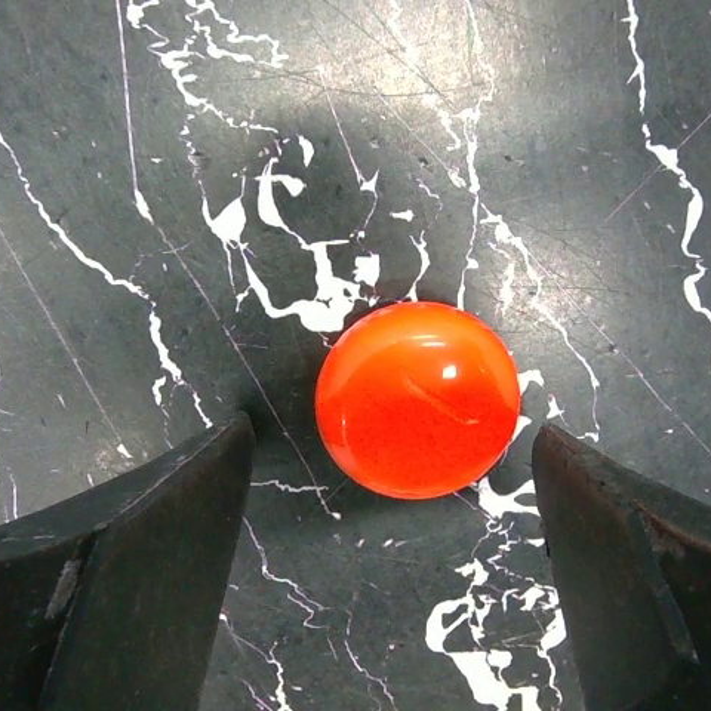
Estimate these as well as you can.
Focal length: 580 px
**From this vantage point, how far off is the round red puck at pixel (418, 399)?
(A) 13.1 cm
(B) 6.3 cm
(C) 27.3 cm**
A

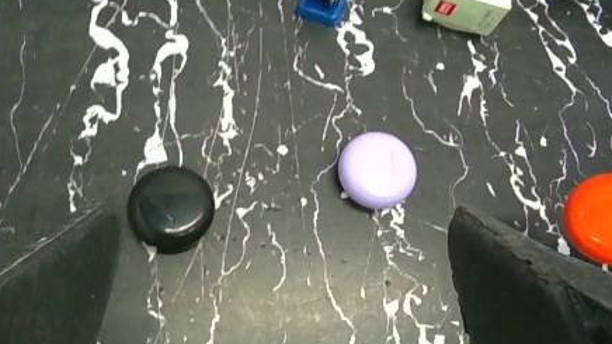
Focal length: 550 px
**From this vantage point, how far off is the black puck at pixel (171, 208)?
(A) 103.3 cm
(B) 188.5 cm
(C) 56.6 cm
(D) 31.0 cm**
D

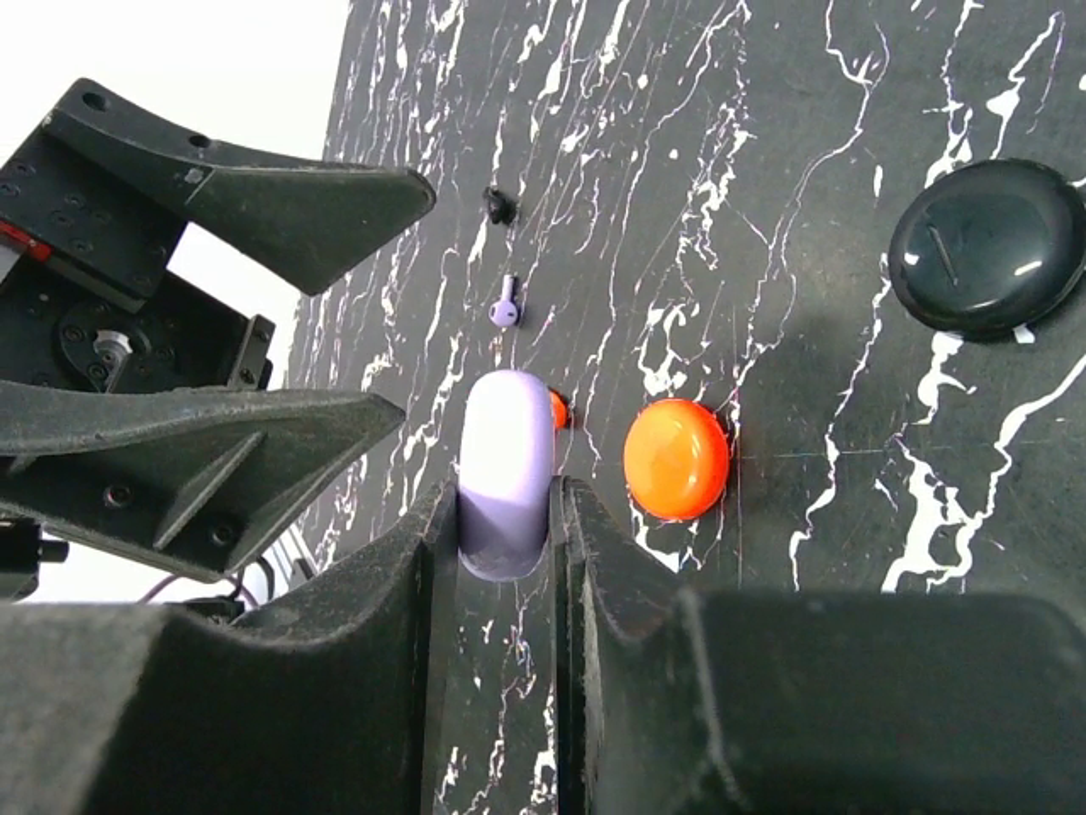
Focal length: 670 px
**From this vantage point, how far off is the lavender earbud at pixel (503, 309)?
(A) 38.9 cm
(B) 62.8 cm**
A

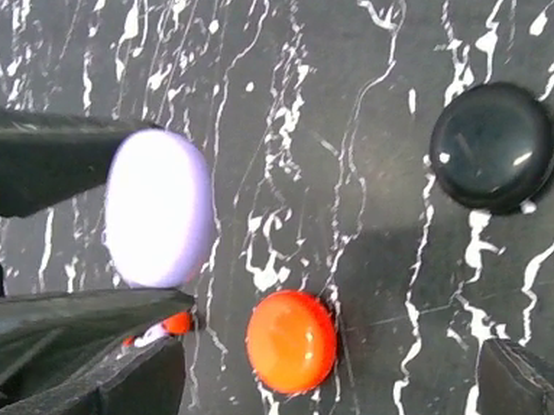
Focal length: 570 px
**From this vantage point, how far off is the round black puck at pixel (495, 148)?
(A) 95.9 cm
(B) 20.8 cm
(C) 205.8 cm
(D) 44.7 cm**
B

